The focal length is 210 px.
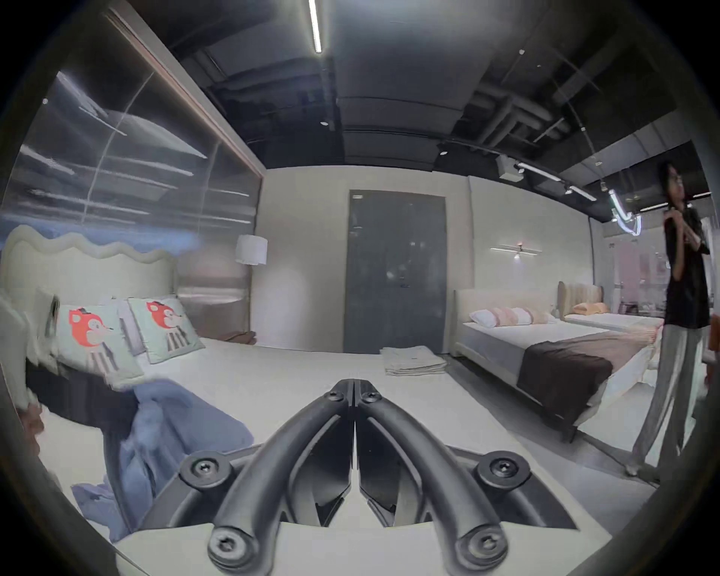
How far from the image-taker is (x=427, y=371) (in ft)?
3.137

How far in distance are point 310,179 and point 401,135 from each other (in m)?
1.466

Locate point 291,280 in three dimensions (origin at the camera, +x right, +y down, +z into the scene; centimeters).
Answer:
(-94.9, -12.3, 285.5)

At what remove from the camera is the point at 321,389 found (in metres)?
0.785

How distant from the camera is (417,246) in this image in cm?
288.5

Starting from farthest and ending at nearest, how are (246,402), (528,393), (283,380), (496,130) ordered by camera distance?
(496,130) → (528,393) → (283,380) → (246,402)

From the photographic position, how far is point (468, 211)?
9.455ft

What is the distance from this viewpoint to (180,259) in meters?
1.430

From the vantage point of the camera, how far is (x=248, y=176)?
2.484 m

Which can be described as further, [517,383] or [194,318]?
[194,318]

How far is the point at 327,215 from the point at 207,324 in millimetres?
2085

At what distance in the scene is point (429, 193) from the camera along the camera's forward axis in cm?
288.6

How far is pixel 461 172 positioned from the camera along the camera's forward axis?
2903 mm

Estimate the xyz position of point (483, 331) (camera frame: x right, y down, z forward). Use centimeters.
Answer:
(136.1, 46.8, 207.0)

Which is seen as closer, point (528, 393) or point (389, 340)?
point (528, 393)

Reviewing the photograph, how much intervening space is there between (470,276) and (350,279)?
1.753 meters

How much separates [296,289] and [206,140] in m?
2.188

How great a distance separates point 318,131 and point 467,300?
3.526 metres

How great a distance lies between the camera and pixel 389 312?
9.460 ft

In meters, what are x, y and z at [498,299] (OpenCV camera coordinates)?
(1.978, 0.146, 2.626)

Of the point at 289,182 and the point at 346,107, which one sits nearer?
the point at 346,107

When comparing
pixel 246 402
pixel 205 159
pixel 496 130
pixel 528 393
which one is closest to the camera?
pixel 246 402

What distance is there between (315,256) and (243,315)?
4.217ft
